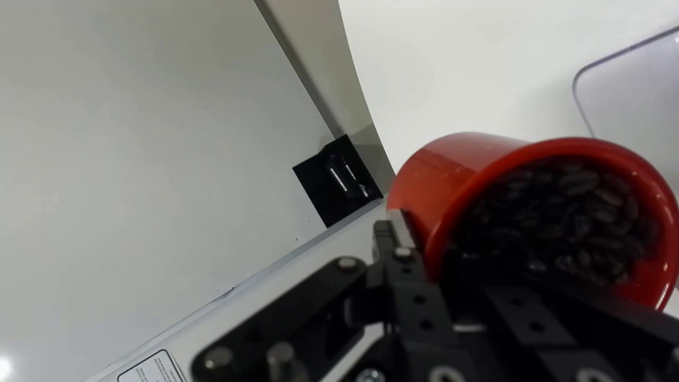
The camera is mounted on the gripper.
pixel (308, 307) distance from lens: 9.9 cm
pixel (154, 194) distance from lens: 106.2 cm
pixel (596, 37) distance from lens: 21.6 cm
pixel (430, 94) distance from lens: 37.6 cm
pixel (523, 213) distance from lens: 14.4 cm
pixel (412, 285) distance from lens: 10.5 cm
